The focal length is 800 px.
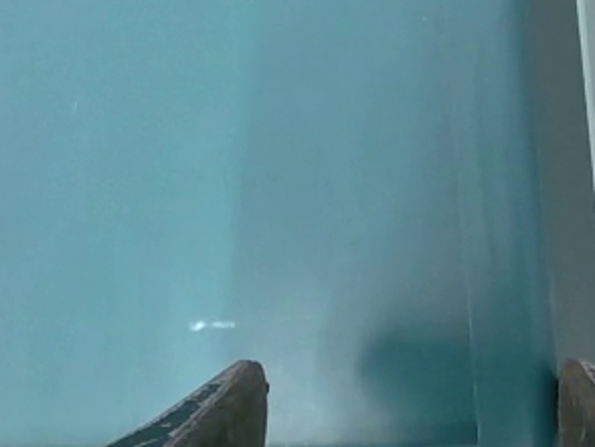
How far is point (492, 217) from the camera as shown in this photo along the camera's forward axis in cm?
15.1

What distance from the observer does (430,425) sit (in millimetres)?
155

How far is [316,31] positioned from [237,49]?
0.020 m

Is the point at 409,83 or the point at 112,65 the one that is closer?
the point at 409,83

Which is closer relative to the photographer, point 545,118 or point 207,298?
point 545,118

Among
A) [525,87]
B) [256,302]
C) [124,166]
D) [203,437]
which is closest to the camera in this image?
[203,437]

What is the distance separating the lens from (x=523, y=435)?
143mm

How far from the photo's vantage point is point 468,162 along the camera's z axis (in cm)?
15.4

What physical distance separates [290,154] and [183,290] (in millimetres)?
41

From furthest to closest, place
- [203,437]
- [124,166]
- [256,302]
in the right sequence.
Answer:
[124,166]
[256,302]
[203,437]

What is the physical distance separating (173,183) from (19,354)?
0.205 feet

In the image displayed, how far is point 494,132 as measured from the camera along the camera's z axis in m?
0.152

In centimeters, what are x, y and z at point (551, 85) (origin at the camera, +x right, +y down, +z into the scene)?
(5.2, -2.8, 15.7)

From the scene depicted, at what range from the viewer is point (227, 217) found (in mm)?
183

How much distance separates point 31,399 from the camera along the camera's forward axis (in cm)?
20.8

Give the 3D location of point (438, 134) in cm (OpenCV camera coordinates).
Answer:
(2.8, -1.8, 15.9)

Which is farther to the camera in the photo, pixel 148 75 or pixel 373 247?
pixel 148 75

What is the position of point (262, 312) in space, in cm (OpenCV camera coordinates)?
(-0.7, 2.0, 17.7)

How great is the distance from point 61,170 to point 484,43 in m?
0.111

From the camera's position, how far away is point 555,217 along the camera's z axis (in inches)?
6.01

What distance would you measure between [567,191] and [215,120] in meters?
0.081

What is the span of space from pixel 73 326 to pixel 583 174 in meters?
0.126

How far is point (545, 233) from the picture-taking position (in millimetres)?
149
